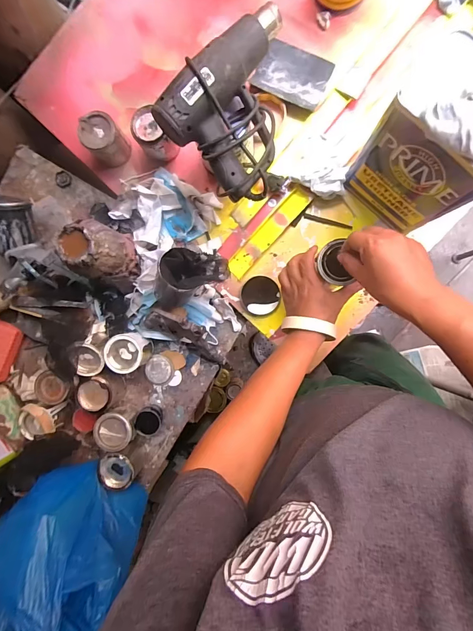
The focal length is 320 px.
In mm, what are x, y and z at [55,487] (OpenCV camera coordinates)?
(-302, 287, 525)

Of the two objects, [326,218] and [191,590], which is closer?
[191,590]

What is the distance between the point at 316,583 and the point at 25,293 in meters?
0.682

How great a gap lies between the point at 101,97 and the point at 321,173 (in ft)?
1.522

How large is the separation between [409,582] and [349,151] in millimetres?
616

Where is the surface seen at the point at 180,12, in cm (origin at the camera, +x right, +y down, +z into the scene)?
(-11.0, -59.4, 61.7)

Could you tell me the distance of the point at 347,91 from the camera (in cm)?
59.0

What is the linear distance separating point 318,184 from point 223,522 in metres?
0.534

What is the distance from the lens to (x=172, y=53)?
0.625 m

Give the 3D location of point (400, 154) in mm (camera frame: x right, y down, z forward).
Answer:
(220, -216, 423)

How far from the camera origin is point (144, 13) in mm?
619

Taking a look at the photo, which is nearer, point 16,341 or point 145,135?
point 145,135

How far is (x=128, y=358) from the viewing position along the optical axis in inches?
24.00

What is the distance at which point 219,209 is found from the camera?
62.1cm

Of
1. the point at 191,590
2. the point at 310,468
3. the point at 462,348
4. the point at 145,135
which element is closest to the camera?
the point at 191,590

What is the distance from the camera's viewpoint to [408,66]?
58.8 centimetres

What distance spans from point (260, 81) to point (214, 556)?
735 mm

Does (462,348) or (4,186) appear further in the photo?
(4,186)

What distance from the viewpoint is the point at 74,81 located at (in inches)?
24.79

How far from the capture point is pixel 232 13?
0.609m

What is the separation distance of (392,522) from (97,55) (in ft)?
2.855

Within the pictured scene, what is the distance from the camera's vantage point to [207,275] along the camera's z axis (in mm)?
529

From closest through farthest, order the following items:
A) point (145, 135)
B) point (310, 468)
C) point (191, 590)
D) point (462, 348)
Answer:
point (191, 590) → point (310, 468) → point (462, 348) → point (145, 135)
